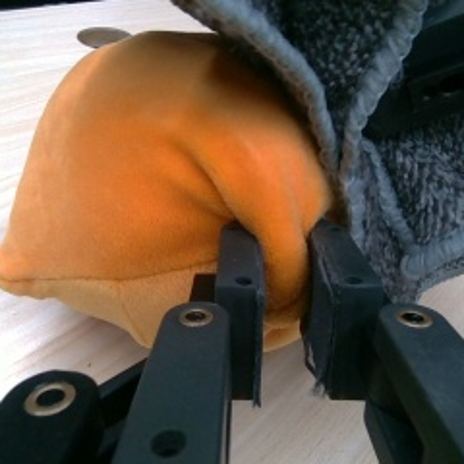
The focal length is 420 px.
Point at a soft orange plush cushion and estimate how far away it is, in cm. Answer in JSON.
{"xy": [153, 182], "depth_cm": 9.4}
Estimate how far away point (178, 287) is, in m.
0.104
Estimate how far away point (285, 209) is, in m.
0.089
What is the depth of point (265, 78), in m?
0.092
